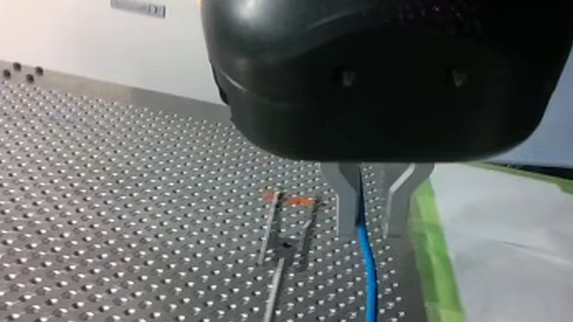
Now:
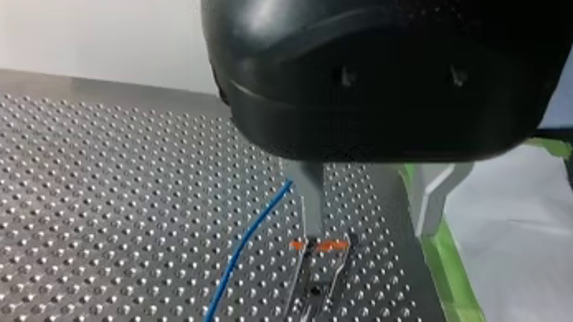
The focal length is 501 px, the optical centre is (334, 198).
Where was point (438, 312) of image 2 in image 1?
[421, 309]
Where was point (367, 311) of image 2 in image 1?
[353, 299]
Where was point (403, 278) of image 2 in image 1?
[393, 276]
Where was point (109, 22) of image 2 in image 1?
[168, 50]
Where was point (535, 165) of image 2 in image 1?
[546, 200]
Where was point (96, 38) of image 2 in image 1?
[155, 64]
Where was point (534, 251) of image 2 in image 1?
[530, 273]
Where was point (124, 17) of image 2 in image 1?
[181, 46]
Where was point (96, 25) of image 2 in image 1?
[156, 52]
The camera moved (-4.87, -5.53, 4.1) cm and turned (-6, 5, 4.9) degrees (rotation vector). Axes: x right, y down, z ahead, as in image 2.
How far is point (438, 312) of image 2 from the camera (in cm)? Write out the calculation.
In image 1: (421, 309)
Lens distortion: small
Corrected for the turn = (421, 309) rotated by (6, -5, -4.9) degrees = (382, 248)
Parallax in y = 248 − 312 = -64 px
Pixels from centre = 248 − 198 = 50 px
Depth = (focal length × move down − pixels from centre × move ahead) ÷ parallax = (501 × (-5.53) − 50 × 4.1) ÷ (-64) = (-2770.53 − 205) ÷ (-64) = -2975.53 ÷ (-64) = 46.5 cm
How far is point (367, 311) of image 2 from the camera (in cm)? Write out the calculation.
In image 1: (353, 299)
Lens distortion: small
Corrected for the turn = (353, 299) rotated by (6, -5, -4.9) degrees = (316, 245)
Parallax in y = 245 − 311 = -66 px
Pixels from centre = 245 − 198 = 47 px
Depth = (focal length × move down − pixels from centre × move ahead) ÷ parallax = (501 × (-5.53) − 47 × 4.1) ÷ (-66) = (-2770.53 − 192.7) ÷ (-66) = -2963.23 ÷ (-66) = 44.9 cm
